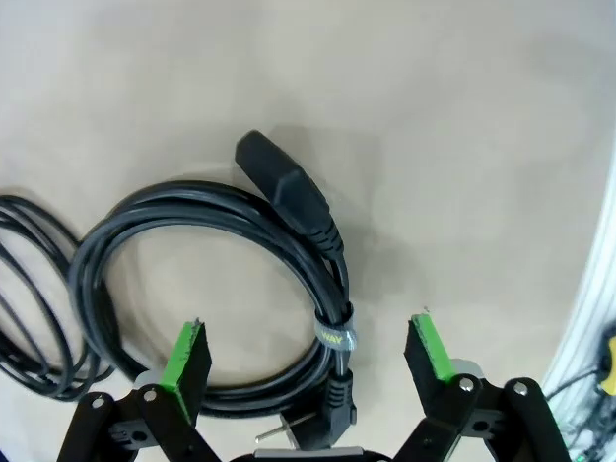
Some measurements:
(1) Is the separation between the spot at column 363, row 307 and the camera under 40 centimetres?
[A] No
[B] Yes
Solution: [B]
